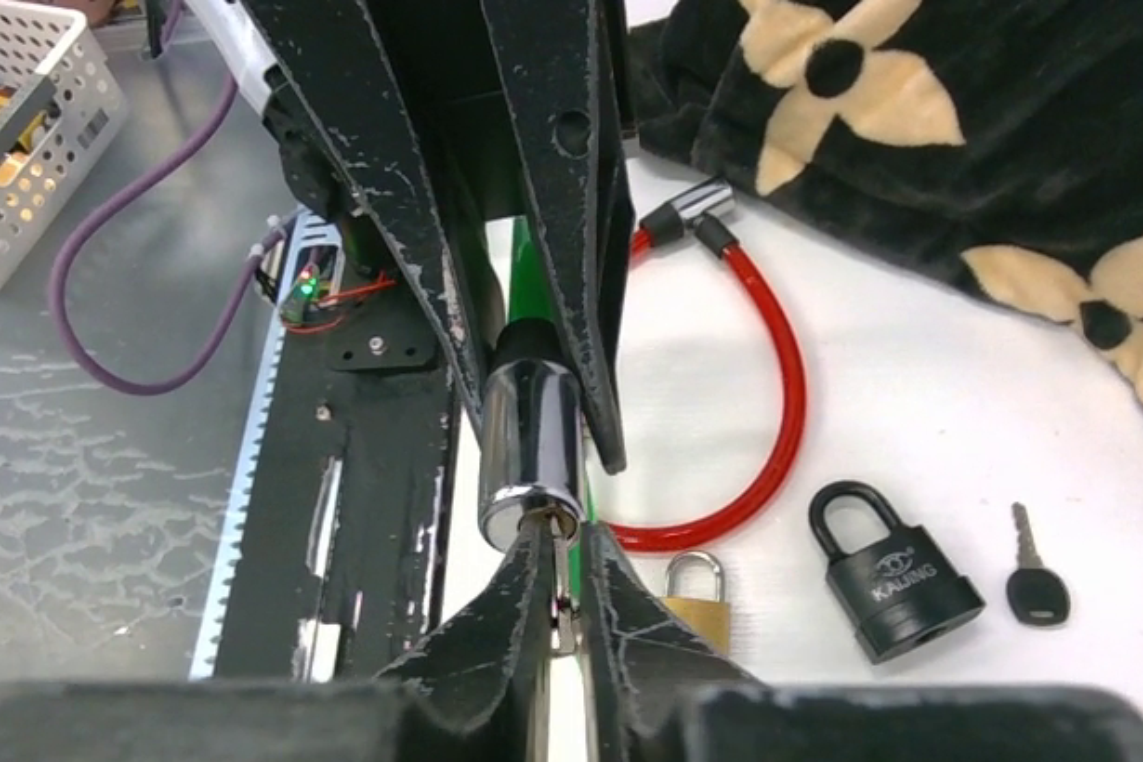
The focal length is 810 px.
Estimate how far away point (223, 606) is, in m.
0.437
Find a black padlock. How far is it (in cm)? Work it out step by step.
Location: (906, 595)
Edges: (846, 482), (930, 639)
Span in pixels = √((930 - 846)² + (639 - 482)²) = 178 px
Actual span ≈ 8.8 cm
Depth = focal length · actual span / span in pixels = 810 · 8.8 / 178 = 40.0 cm
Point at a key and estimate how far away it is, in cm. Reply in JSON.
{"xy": [1036, 590], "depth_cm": 38.3}
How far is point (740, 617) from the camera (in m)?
0.400
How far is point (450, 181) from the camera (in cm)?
17.7
